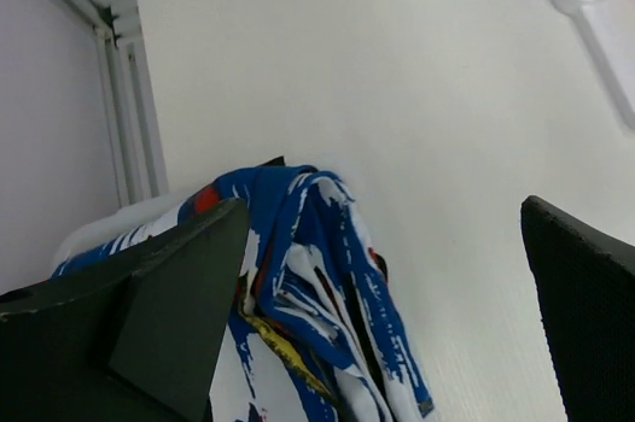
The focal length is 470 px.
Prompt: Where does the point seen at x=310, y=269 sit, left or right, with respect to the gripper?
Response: From the hand's current position, the point seen at x=310, y=269 is to the left.

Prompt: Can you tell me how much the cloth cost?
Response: No, the photo can't show its price.

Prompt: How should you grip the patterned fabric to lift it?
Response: Pinch a raised fold firmly.

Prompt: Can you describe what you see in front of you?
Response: A crumpled blue and white patterned cloth with touches of red, yellow and black lies on a pale surface between two dark gripper fingers, with part of a white object at the top right.

